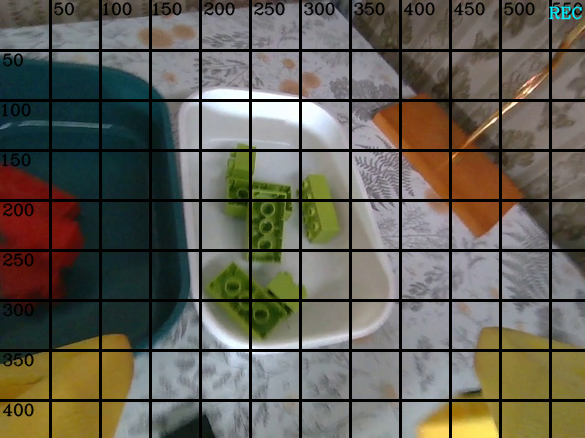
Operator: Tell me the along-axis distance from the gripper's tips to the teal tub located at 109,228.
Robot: 7.8 inches
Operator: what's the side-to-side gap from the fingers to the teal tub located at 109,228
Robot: 6.3 inches left
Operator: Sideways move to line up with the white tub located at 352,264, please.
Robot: 2.0 inches right
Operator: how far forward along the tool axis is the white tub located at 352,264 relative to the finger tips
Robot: 8.7 inches
